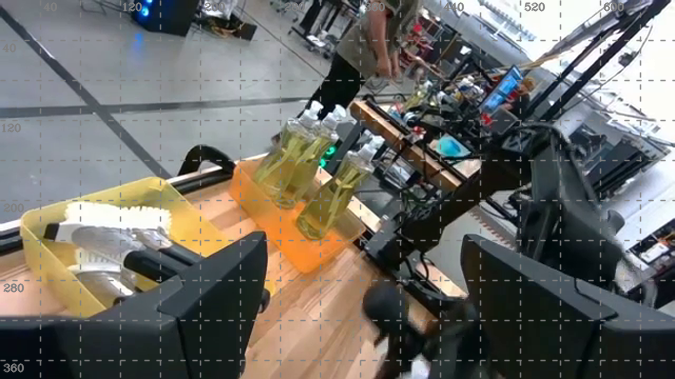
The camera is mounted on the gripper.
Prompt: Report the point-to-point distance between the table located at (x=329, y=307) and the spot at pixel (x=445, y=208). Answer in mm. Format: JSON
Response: {"value_mm": 286}

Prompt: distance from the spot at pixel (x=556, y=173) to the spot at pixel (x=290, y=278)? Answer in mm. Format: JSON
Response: {"value_mm": 436}

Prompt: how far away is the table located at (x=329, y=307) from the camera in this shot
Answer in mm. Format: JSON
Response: {"value_mm": 605}

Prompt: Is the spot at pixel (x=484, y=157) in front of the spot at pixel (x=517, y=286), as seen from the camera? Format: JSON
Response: {"value": false}

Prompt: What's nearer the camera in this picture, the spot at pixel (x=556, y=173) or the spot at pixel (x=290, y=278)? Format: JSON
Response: {"value": "spot at pixel (x=556, y=173)"}

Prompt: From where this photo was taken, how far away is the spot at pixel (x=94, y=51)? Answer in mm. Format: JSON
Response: {"value_mm": 2364}

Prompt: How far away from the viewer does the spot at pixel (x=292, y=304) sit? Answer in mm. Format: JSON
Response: {"value_mm": 565}

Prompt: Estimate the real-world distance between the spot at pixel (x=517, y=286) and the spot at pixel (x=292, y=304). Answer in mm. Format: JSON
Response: {"value_mm": 526}

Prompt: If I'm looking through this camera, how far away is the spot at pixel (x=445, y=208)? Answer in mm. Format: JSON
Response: {"value_mm": 658}

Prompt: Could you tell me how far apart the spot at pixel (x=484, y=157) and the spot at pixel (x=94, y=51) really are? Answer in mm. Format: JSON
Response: {"value_mm": 2820}

